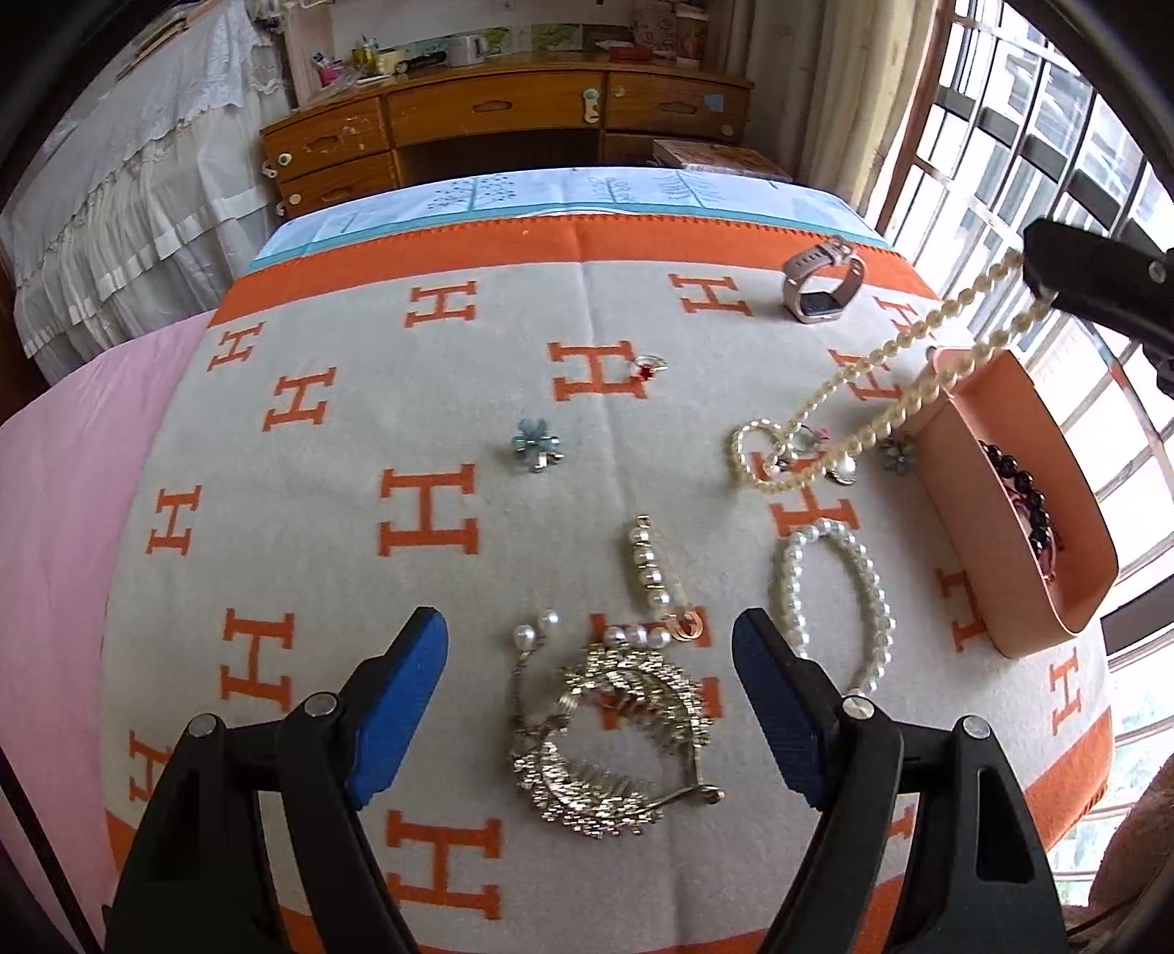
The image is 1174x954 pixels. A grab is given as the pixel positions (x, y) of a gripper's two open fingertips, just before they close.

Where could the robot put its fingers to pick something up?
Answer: [[491, 453], [577, 440]]

